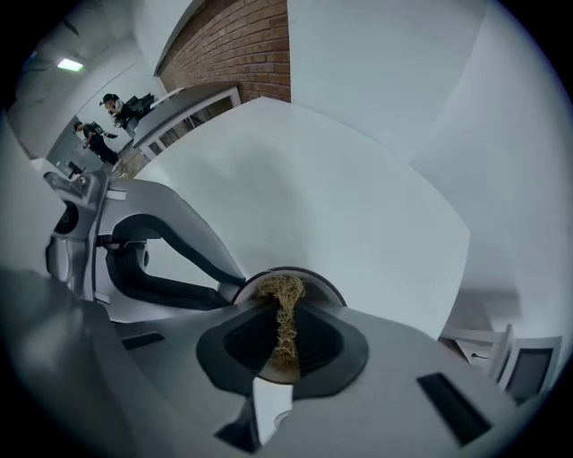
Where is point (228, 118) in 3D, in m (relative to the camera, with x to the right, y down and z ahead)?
(-0.185, -0.351, 0.342)

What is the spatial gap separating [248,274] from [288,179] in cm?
17.2

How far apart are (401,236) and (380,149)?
0.222 metres

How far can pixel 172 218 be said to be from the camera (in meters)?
0.069

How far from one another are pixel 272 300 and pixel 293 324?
2.5 centimetres

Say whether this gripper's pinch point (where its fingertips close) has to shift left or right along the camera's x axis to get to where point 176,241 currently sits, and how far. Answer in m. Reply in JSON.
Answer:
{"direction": "left", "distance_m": 0.062}

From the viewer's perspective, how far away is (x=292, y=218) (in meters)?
0.207

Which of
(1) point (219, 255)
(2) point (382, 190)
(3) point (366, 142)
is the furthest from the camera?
(3) point (366, 142)

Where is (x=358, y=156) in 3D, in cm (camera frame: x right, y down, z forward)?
(15.6, -15.8, 25.5)

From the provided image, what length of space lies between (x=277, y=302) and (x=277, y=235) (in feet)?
0.367

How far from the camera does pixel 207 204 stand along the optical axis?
223 millimetres

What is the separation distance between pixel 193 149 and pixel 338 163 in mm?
365

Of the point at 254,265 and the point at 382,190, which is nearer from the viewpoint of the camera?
the point at 254,265

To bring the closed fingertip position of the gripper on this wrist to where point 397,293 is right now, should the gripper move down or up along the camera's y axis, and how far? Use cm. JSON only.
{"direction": "down", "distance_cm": 4.5}

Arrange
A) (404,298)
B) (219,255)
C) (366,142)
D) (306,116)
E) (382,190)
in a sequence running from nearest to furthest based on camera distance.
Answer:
(219,255) → (404,298) → (382,190) → (366,142) → (306,116)

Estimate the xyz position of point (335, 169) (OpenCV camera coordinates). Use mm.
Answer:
(93, -114, 241)

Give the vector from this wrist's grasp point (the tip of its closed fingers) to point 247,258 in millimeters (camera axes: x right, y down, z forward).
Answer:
(-49, -10, 80)

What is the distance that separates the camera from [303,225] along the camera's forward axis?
20.2 cm

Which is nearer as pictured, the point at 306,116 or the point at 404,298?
the point at 404,298

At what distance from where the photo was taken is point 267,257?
187 mm

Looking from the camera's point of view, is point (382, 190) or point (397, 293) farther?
point (382, 190)

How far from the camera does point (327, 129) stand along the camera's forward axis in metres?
0.293

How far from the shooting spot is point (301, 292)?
9.9cm

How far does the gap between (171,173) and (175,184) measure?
57mm

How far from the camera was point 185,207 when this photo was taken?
74mm

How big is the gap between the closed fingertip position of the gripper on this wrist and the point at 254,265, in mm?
85

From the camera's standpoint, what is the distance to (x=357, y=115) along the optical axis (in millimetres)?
257
